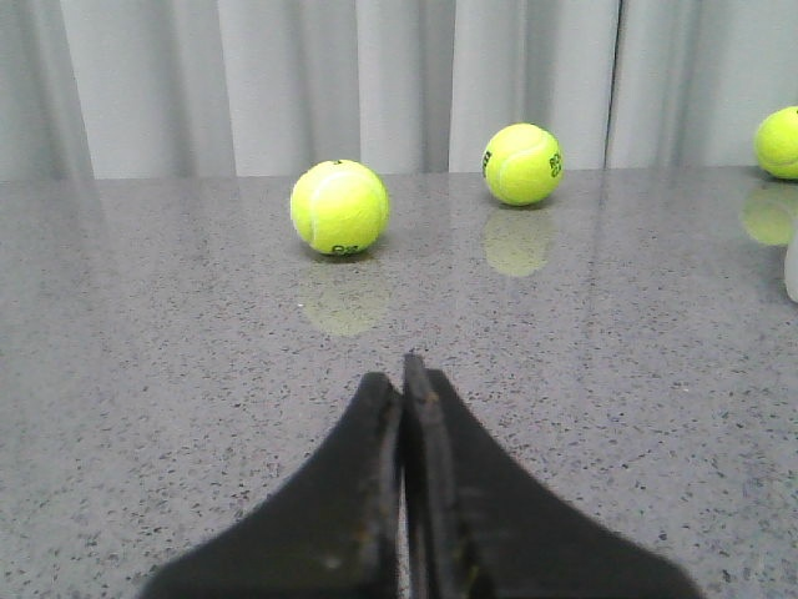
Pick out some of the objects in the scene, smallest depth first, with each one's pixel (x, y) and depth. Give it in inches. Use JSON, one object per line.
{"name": "yellow tennis ball", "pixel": [341, 206], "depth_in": 16.1}
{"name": "yellow tennis ball", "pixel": [523, 165], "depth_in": 19.8}

